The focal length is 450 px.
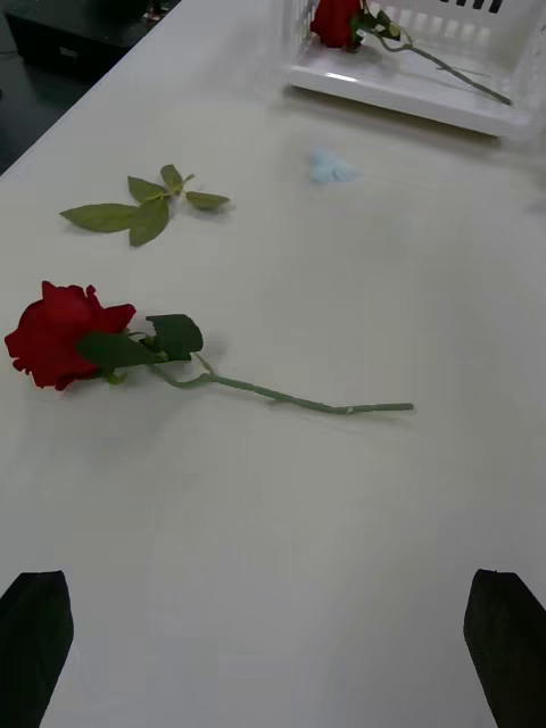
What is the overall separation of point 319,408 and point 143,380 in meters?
0.143

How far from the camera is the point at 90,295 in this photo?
0.329 m

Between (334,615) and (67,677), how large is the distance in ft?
0.536

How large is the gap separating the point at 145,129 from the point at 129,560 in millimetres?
483

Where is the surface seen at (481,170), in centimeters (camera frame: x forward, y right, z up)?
(55.4, 26.4, 24.4)

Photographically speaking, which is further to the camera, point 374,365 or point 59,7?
point 59,7

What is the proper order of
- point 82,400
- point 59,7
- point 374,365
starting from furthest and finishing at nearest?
1. point 59,7
2. point 374,365
3. point 82,400

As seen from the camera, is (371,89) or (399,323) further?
(371,89)

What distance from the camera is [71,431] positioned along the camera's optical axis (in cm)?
33.3

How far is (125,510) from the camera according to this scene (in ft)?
1.009

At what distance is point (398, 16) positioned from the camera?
69.7 centimetres

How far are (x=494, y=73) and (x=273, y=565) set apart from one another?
2.516ft

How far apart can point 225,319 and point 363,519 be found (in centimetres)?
20.2

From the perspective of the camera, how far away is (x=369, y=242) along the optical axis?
466 mm

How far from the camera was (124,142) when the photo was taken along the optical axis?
1.698ft

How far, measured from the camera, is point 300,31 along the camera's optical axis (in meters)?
0.627

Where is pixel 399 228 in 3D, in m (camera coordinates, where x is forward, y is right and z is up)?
(0.483, 0.140, 0.148)

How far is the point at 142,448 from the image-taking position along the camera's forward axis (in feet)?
1.085

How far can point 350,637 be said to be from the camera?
28.0cm

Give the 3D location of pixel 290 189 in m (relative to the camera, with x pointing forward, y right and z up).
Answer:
(0.499, 0.023, 0.197)

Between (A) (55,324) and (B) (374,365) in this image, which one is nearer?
(A) (55,324)

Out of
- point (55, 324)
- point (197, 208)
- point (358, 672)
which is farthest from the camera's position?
point (197, 208)

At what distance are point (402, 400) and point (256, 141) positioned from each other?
0.369 meters
